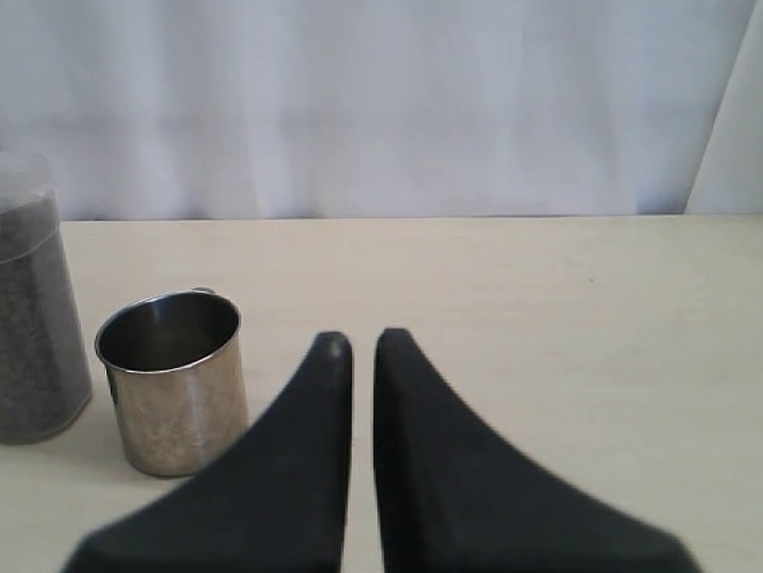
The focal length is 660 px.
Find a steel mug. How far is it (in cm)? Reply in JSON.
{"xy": [169, 348], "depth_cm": 44.8}
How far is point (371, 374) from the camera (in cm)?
49.2
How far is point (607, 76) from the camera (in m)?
0.664
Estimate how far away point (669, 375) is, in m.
0.483
